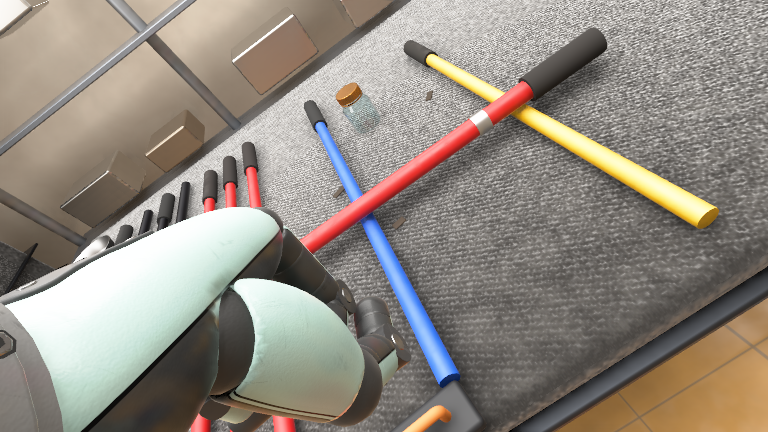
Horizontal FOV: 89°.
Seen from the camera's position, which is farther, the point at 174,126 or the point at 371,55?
the point at 174,126

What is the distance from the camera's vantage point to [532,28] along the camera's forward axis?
806mm

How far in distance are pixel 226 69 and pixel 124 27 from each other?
1.493ft

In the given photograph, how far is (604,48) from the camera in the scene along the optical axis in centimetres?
60.3

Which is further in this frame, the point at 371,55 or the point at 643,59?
the point at 371,55

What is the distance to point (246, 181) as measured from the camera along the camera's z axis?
40.85 inches

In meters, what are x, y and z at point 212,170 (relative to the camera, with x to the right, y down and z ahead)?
(-0.503, -0.133, 1.145)

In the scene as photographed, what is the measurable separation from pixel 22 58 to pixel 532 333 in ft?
7.753

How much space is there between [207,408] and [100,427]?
0.074m

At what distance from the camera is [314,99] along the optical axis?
115.5cm

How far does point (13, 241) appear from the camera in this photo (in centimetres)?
217.0

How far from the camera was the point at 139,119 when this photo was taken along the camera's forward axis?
2033 mm

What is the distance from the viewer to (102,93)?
191.6cm

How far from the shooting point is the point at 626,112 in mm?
552

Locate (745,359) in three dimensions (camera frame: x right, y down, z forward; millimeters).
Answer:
(815, 324, 880)

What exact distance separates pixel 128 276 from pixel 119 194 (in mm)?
1999

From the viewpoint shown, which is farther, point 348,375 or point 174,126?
point 174,126

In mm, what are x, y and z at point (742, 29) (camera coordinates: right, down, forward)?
(496, -258, 541)

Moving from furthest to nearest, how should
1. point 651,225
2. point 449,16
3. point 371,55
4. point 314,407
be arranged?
point 371,55
point 449,16
point 651,225
point 314,407

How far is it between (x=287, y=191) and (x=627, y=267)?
68.6 centimetres

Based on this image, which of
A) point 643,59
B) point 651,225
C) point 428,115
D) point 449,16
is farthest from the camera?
point 449,16

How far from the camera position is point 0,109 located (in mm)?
1821

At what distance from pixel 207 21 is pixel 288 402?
2.214 meters
